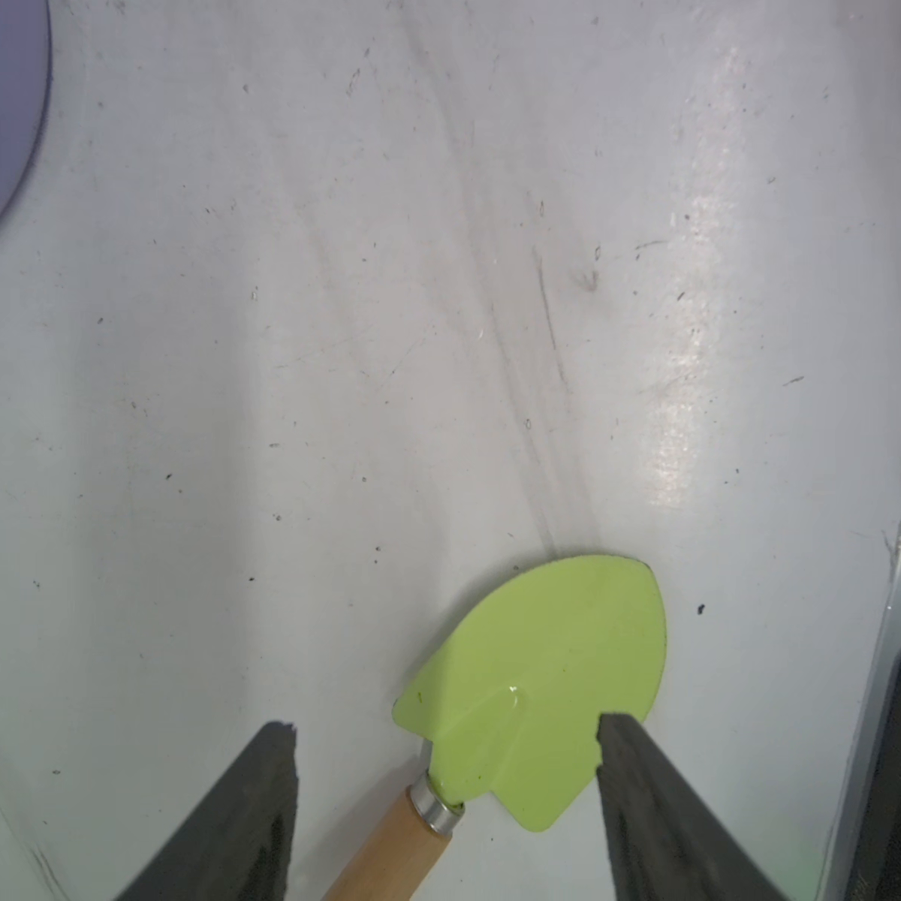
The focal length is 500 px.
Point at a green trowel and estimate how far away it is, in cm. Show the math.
Pixel: (551, 655)
Endpoints: (416, 673), (569, 804)
Apparent size = sqrt((569 - 416)^2 + (804 - 673)^2) = 201 px
Actual size: about 7.4 cm
Depth = focal length * actual size / apparent size = 500 * 7.4 / 201 = 18.4 cm
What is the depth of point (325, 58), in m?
0.149
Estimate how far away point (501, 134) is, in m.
0.150
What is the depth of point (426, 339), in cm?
16.1
